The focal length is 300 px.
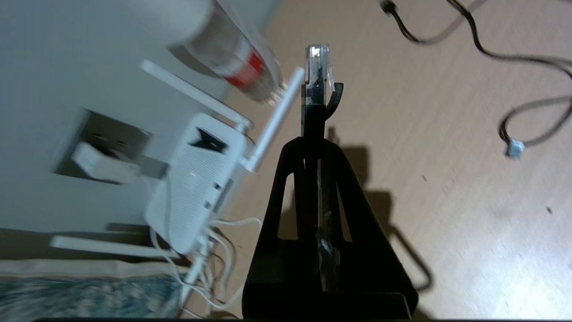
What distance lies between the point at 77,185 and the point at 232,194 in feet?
0.666

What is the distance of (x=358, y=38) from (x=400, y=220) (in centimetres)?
25.4

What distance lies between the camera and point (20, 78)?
30.7 cm

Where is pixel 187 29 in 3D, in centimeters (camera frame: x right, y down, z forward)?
(-10.2, -13.7, 31.3)

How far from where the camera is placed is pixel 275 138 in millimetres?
443

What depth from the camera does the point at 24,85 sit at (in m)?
0.312

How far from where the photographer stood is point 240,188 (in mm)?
452

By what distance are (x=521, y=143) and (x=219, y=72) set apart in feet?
1.150

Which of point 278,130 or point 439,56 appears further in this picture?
point 278,130

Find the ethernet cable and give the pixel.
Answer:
(312, 116)

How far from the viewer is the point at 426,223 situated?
333mm

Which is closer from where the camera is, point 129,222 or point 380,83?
point 380,83

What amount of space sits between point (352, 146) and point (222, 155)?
0.186 metres

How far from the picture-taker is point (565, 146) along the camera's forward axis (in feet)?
0.968

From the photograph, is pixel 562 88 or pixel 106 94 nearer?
pixel 562 88

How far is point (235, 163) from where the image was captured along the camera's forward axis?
43.0 cm

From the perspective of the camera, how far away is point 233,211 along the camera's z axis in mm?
449

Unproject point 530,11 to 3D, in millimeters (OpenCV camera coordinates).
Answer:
(273, -167, 335)
